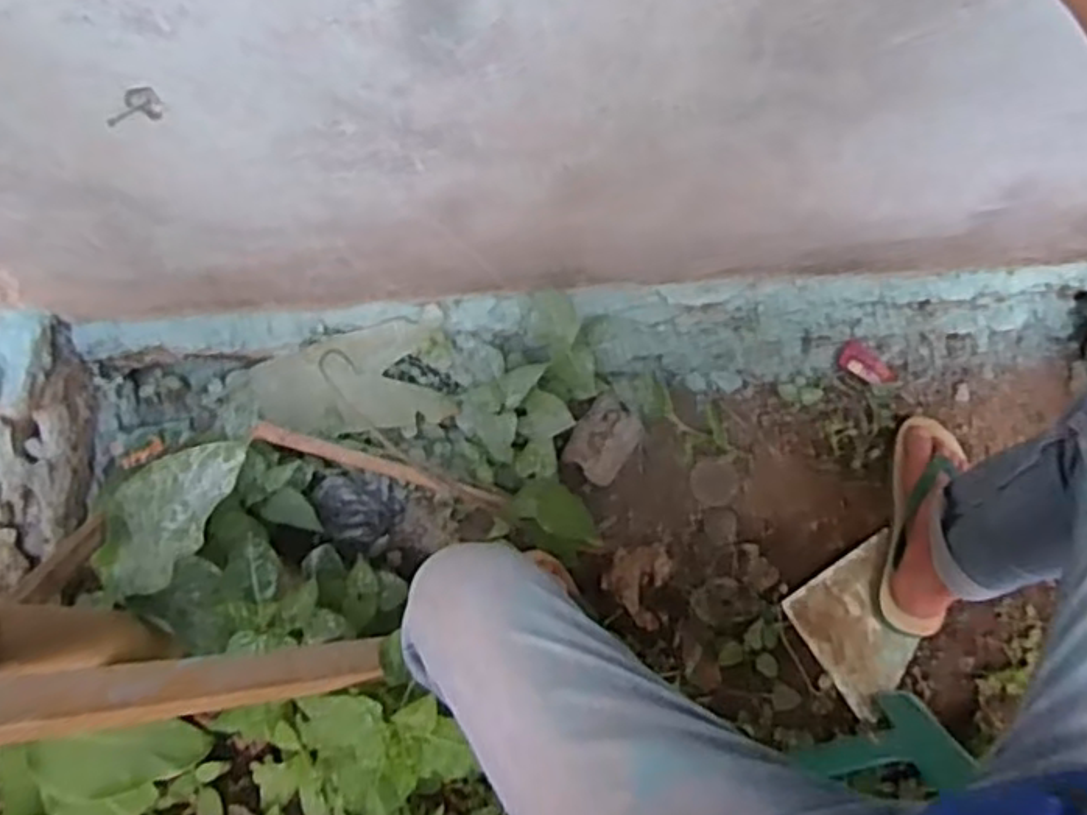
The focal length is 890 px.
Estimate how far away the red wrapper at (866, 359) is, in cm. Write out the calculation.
Edge pixels: (840, 348), (894, 381)
Actual size ≈ 8.4 cm
Apparent size = √((894 − 840)² + (381 − 348)²) = 63 px
Distance from the camera = focal length × actual size / apparent size = 890 × 8.4 / 63 = 118.7 cm
